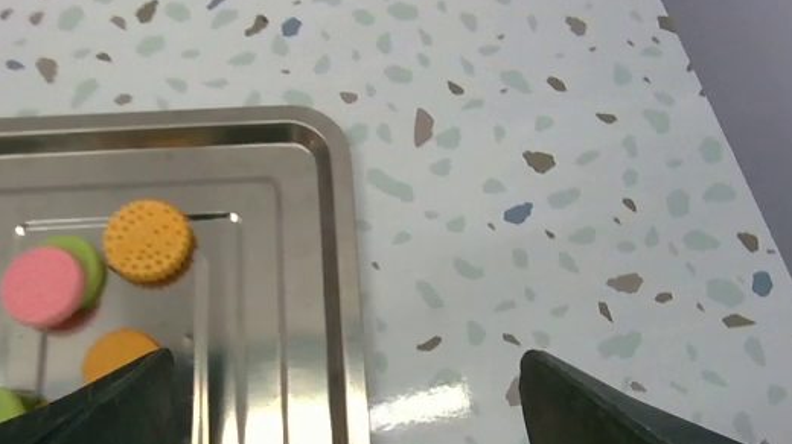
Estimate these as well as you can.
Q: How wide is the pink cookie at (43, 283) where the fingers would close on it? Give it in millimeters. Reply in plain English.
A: A gripper closing on the pink cookie at (43, 283) needs an opening of about 43 mm.
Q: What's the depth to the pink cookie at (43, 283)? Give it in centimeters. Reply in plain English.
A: The estimated depth of the pink cookie at (43, 283) from the camera is 31.6 cm.
